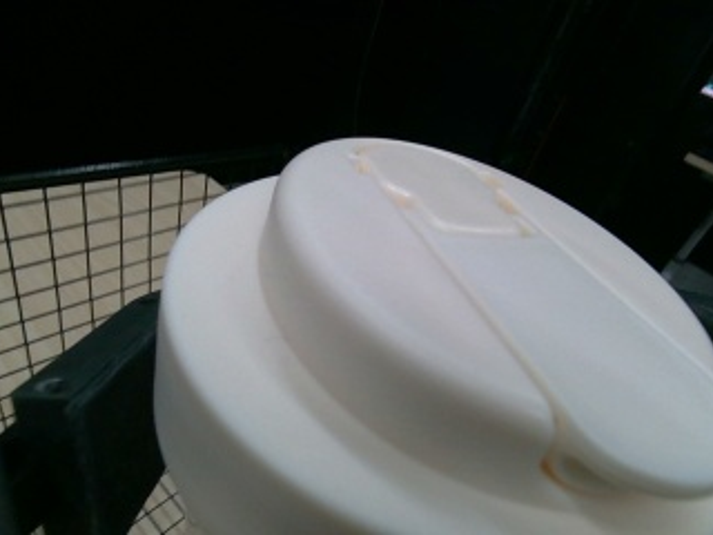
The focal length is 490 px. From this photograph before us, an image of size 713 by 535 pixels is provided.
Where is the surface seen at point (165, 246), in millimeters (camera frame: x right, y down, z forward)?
(-162, -18, 419)

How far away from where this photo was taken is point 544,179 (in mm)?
1486

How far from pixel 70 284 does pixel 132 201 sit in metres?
0.13

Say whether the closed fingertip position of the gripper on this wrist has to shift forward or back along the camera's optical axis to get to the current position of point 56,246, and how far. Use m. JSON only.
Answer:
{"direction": "forward", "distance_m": 0.271}

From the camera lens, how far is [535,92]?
1.37 meters

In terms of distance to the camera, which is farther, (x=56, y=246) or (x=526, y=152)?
(x=526, y=152)

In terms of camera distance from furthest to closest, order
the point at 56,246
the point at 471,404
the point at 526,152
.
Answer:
the point at 526,152
the point at 56,246
the point at 471,404

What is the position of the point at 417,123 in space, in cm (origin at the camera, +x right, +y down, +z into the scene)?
(19.2, -44.7, 149.7)

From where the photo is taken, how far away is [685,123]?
1.29 meters

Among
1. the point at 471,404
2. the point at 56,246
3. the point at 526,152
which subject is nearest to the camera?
the point at 471,404

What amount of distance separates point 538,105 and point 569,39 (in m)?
0.19

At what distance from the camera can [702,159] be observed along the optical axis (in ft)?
3.62

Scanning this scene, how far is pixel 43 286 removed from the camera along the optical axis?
347mm

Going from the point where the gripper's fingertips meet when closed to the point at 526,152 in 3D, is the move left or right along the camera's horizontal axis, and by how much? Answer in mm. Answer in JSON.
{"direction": "right", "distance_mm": 542}

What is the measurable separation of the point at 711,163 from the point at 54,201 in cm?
129.2

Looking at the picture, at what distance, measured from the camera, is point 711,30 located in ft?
3.58

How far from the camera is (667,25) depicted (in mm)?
1153

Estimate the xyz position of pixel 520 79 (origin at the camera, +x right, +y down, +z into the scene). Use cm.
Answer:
(44.3, -50.8, 128.4)

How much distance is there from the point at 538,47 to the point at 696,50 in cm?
36.6

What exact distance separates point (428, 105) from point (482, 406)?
1.51 m

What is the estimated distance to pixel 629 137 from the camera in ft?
4.15

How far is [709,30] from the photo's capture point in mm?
1094

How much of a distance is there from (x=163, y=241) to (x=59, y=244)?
76 mm

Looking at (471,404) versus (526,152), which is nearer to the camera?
(471,404)

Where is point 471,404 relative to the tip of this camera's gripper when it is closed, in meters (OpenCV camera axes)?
(-0.001, 0.006, -0.060)
